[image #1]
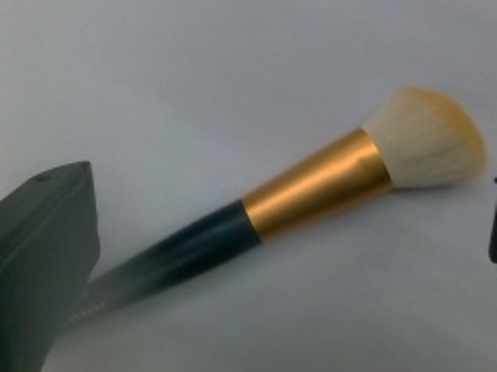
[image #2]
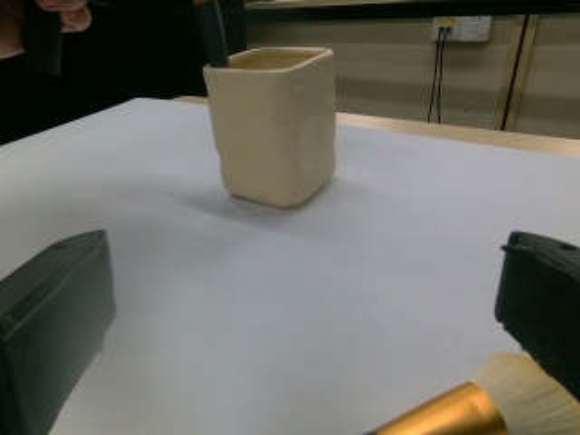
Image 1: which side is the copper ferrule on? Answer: right
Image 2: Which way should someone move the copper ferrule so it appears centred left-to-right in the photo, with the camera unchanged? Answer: left
